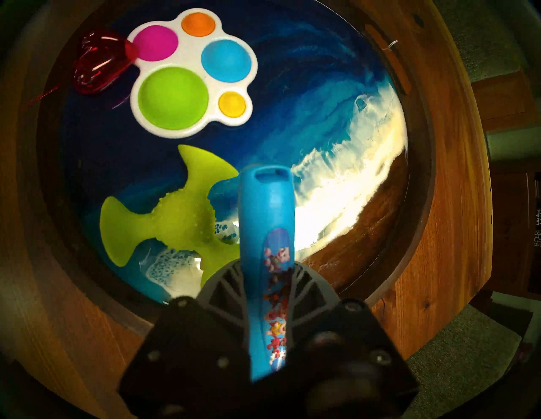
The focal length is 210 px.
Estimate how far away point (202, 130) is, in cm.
18.2
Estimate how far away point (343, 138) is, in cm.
23.1
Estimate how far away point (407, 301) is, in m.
0.294
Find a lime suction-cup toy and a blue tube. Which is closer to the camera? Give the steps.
Lime suction-cup toy: pixel (181, 221), depth ≈ 14.3 cm
Blue tube: pixel (260, 233), depth ≈ 10.3 cm
Compare the depths: 10.3 < 14.3
Closer to the camera: blue tube
